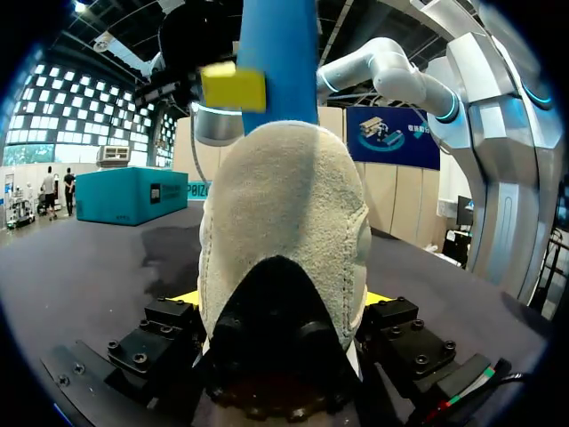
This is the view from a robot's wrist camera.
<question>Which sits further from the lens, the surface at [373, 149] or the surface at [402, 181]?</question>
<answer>The surface at [402, 181].</answer>
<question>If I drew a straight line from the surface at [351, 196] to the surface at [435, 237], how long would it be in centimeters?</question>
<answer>About 316 cm.</answer>
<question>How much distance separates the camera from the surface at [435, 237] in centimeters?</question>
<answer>About 219 cm.</answer>
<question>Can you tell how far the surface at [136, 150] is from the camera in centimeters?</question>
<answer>About 454 cm.</answer>
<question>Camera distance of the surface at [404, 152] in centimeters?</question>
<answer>About 152 cm.</answer>
